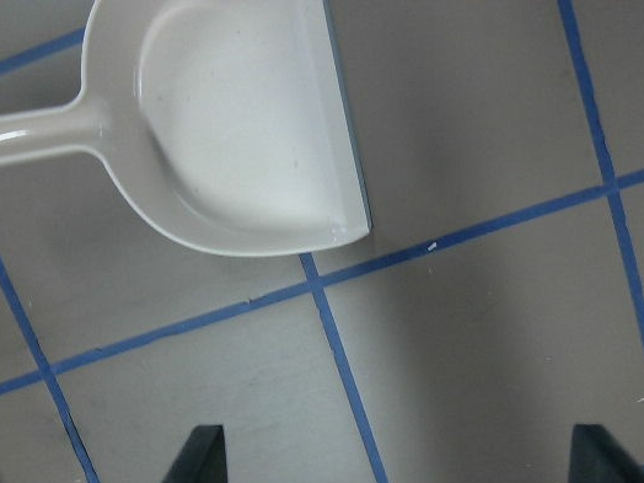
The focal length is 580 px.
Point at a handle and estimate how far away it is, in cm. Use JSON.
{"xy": [5, 140], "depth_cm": 38.2}
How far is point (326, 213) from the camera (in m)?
0.44
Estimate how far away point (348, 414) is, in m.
0.47
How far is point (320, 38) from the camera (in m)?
0.42
